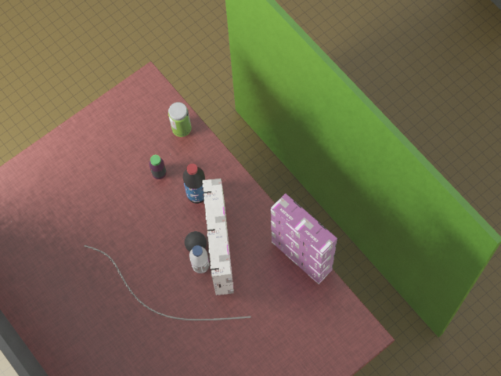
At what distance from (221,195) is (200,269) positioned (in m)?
0.24

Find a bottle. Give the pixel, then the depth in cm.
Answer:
[194, 183], 292.4 cm

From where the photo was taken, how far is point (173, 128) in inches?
122.24

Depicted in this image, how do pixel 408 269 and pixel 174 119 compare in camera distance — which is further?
pixel 408 269

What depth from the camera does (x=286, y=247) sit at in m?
2.93

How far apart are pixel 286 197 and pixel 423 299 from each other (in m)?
1.02

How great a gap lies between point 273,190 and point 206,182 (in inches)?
41.89

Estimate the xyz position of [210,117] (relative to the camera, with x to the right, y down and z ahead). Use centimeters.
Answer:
(-16.3, -28.3, 404.1)

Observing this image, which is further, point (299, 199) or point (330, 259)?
point (299, 199)

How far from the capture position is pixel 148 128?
316.1 centimetres

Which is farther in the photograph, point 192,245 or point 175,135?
point 175,135

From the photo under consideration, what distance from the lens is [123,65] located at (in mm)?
4142

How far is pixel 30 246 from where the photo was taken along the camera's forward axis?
3.02 m

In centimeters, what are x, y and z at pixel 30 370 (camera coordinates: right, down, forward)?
(-52.7, 43.9, 240.1)

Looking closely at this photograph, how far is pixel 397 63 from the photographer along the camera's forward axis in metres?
4.11

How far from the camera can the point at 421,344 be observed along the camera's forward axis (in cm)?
367.4

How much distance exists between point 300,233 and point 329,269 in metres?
0.27

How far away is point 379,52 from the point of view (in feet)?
13.56
